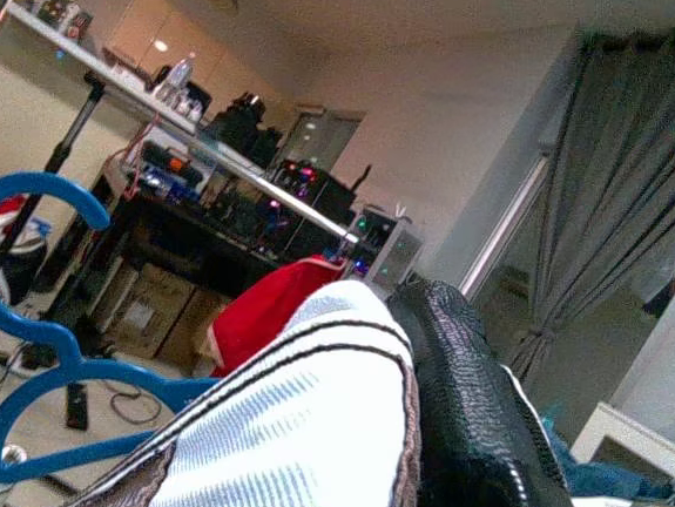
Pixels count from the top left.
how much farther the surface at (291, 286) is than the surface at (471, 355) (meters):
0.88
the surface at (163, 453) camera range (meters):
0.07
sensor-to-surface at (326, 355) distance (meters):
0.07
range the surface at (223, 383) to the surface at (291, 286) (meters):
0.88
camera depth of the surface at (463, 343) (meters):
0.07
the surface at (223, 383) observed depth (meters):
0.08
